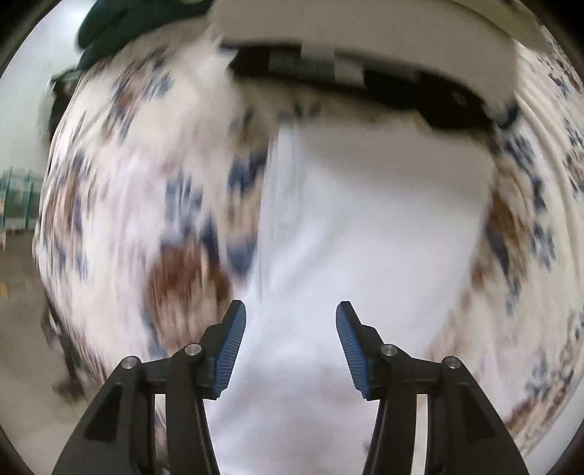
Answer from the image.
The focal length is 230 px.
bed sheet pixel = x=145, y=182
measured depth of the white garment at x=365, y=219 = 215 mm
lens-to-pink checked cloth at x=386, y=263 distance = can't see any pink checked cloth
